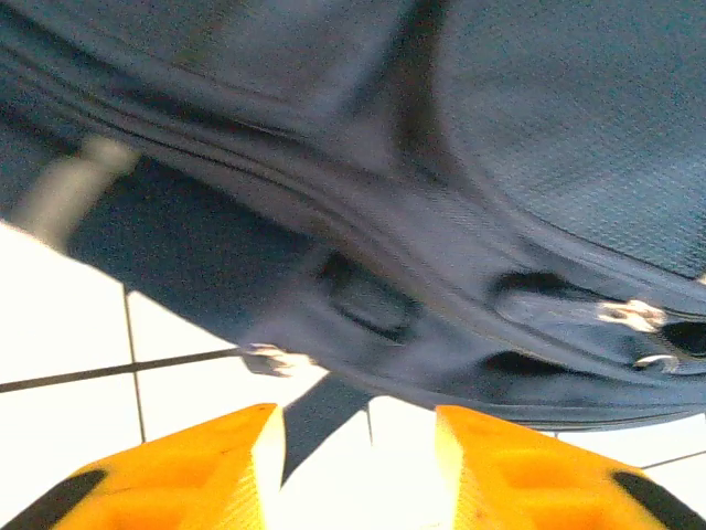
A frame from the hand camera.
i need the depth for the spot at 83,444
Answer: 0.181 m.
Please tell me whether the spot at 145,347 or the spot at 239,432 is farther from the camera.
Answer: The spot at 145,347.
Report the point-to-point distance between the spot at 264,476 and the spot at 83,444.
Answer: 0.147 m.
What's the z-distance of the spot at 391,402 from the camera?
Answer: 0.209 m.
